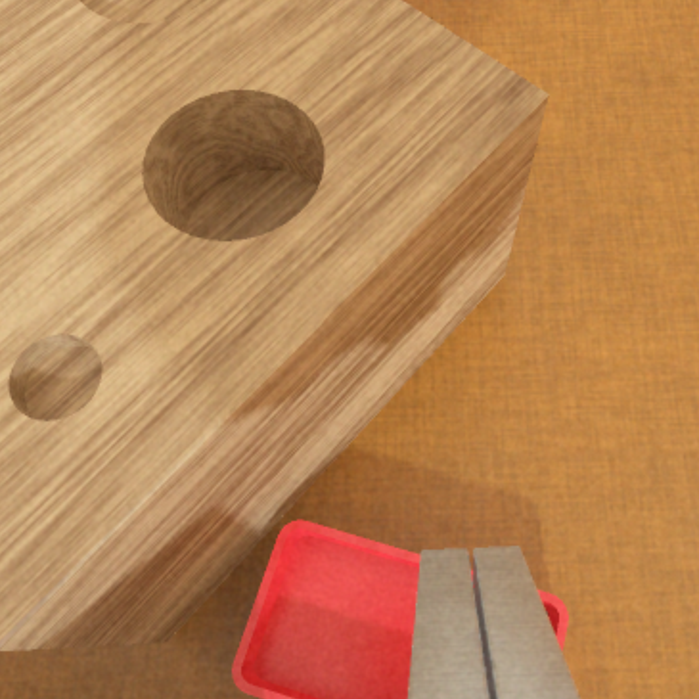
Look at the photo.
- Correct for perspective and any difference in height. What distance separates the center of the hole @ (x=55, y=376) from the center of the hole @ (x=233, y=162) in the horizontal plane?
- 0.05 m
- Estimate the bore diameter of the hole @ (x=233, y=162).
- 0.03 m
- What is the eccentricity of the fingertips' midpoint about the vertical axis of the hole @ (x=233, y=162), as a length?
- 0.09 m
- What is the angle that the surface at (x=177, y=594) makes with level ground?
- 90°
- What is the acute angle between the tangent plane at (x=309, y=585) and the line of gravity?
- 90°
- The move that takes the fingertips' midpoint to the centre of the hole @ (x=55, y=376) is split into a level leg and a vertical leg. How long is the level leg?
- 0.07 m
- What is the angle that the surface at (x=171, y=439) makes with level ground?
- 0°
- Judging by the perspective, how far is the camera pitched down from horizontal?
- 66°
